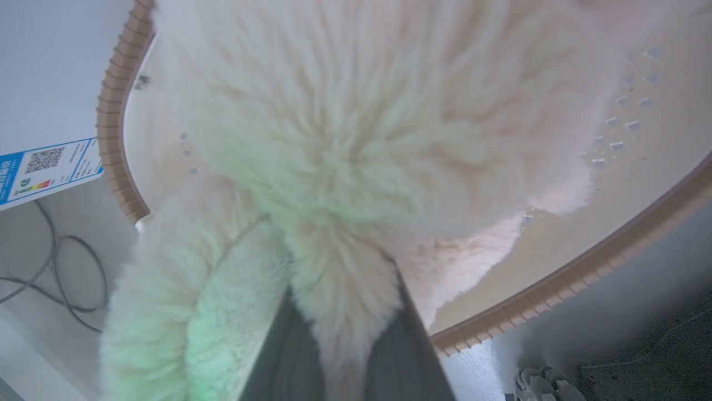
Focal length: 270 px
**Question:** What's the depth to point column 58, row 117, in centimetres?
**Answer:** I'd estimate 21.1 centimetres.

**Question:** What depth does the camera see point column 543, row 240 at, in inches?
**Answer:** The camera is 6.1 inches from point column 543, row 240.

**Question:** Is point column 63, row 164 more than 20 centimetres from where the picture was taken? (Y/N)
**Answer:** Y

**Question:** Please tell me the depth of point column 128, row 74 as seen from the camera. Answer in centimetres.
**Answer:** 14.1 centimetres, roughly.

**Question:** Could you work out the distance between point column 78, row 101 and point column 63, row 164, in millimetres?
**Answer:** approx 90 millimetres

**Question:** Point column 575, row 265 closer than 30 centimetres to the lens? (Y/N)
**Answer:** Y

